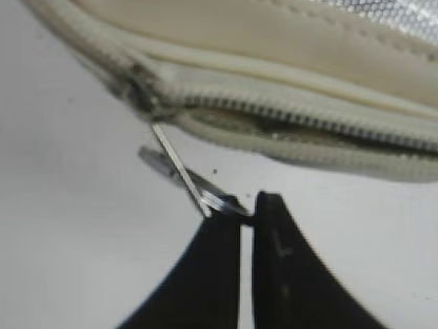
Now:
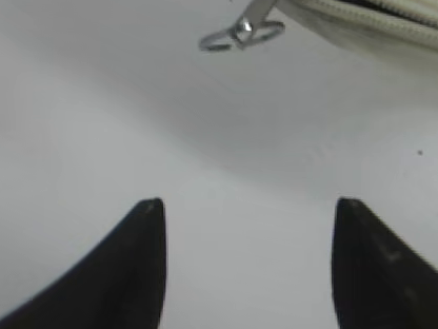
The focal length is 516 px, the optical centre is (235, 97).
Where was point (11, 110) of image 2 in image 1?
out of view
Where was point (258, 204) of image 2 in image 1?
[35, 242]
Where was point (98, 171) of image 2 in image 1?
out of view
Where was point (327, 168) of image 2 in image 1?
[126, 193]
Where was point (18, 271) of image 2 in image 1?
out of view
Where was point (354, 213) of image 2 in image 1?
on the gripper
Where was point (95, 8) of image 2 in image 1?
out of view
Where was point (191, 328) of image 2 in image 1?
out of view
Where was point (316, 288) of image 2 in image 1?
out of view
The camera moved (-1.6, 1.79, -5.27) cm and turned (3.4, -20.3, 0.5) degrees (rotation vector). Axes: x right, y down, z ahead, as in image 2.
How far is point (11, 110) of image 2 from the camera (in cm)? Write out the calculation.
Same point in image 1: out of view, so can't triangulate
Depth ~ 33.9 cm
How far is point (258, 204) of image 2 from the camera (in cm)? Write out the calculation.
Same point in image 1: (35, 242)
Lens distortion: small
Corrected for the turn = (35, 242) rotated by (-3.4, 20.3, -0.5) degrees = (227, 266)
Disparity in y = 266 - 204 = 62 px
Pixels from centre = 266 - 97 = 169 px
Depth = (focal length * move down - pixels from centre * move ahead) / disparity = (516 * 1.79 - 169 * (-5.27)) / 62 = (923.64 - (-890.63)) / 62 = 1814.27 / 62 = 29.3 cm
